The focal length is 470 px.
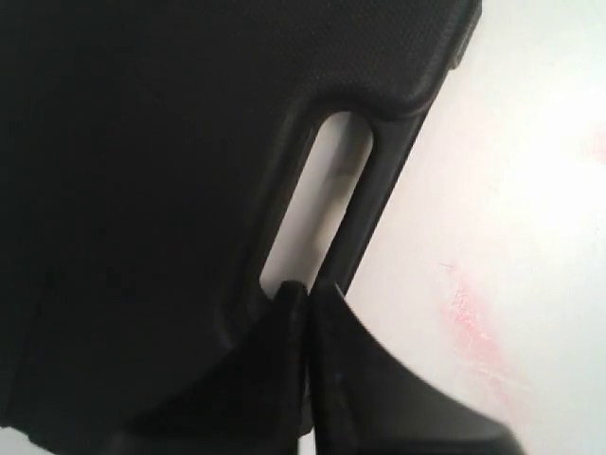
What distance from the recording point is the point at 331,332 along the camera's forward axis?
8.9 centimetres

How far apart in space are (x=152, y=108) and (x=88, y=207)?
0.048m

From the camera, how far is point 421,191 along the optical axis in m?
0.219

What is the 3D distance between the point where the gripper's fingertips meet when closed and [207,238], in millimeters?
75

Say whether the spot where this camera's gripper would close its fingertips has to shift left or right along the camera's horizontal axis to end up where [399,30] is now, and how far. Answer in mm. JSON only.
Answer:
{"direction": "right", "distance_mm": 30}

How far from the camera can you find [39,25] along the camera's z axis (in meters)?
0.173

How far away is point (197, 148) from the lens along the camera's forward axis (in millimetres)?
174

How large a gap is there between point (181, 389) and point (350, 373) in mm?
142

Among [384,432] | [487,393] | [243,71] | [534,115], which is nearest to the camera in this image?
[384,432]

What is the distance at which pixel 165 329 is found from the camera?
19.0 centimetres

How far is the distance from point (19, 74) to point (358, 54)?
12.8cm

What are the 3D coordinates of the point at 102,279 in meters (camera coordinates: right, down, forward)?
(-0.081, 0.028, 0.190)

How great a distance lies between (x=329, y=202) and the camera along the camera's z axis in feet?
0.737

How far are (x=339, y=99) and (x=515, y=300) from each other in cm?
13.4

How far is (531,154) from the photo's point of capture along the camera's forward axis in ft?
0.689

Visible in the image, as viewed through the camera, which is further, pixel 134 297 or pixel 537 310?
pixel 537 310

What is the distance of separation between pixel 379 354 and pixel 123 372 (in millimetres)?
153

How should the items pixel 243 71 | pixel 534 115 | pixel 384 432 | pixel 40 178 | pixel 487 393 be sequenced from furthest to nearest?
1. pixel 487 393
2. pixel 534 115
3. pixel 40 178
4. pixel 243 71
5. pixel 384 432

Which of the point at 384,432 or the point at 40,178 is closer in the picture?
the point at 384,432

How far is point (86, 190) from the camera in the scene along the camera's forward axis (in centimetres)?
18.4

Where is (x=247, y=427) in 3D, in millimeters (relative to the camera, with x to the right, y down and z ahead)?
(-6, 25, 55)

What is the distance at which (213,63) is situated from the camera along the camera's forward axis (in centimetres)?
16.6

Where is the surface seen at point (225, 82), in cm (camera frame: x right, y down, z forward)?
(-2.7, -4.5, 16.7)

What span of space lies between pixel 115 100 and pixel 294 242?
0.337ft

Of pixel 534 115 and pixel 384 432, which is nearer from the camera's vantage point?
pixel 384 432

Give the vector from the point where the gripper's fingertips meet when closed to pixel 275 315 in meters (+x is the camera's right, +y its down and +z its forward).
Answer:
(-0.007, -0.012, -0.025)

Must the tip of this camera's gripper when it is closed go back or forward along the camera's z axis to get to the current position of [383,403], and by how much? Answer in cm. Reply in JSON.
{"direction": "back", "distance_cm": 5.7}
